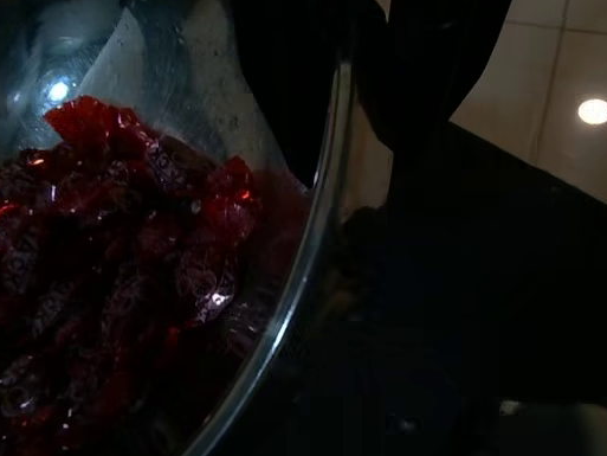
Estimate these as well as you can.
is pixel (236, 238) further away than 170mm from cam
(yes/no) No
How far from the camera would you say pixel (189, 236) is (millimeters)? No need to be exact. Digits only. 142
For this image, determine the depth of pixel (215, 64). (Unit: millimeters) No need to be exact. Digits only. 157
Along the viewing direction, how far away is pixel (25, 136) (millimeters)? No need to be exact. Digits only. 189
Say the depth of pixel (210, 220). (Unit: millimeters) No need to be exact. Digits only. 139
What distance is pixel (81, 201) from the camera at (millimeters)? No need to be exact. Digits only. 149
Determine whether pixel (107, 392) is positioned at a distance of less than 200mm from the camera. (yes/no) Yes
